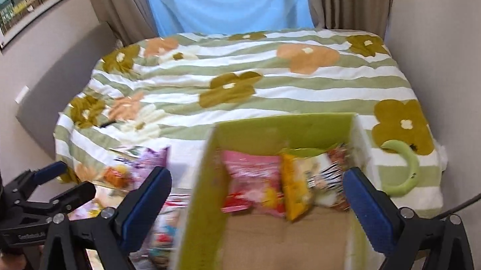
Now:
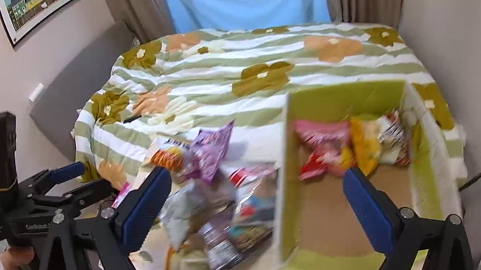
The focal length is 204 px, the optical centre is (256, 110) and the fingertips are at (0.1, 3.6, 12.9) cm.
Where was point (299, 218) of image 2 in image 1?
[220, 249]
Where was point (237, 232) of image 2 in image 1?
[158, 254]
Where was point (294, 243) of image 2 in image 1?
out of view
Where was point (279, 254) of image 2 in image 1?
out of view
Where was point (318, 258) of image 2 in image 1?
out of view
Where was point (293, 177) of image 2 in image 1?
[216, 209]
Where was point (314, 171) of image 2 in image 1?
[237, 206]
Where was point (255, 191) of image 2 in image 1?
[171, 221]
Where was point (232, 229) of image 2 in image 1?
[154, 250]
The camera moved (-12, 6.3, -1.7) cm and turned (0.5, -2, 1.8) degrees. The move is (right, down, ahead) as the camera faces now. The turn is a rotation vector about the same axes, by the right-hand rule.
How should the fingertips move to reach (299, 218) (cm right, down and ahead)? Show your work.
In image 1: (220, 249)
Lens distortion: too large to triangulate
Depth by eye ≈ 31.4 cm
Right of the camera ≈ 7.6 cm
Down from the camera ≈ 18.8 cm
Offset = (right, down, depth) − fingertips = (7.6, 18.8, 31.4) − (0.1, 3.6, 12.9) = (7.5, 15.2, 18.5) cm
If I closed now, would that point be between the fingertips? no
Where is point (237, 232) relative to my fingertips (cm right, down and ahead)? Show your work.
In image 1: (158, 254)
Lens distortion: too large to triangulate
Depth by eye ≈ 26.5 cm
Right of the camera ≈ -2.8 cm
Down from the camera ≈ 18.3 cm
Offset = (right, down, depth) − fingertips = (-2.8, 18.3, 26.5) − (0.1, 3.6, 12.9) = (-2.9, 14.7, 13.6) cm
If I closed now, would that point be between the fingertips? no
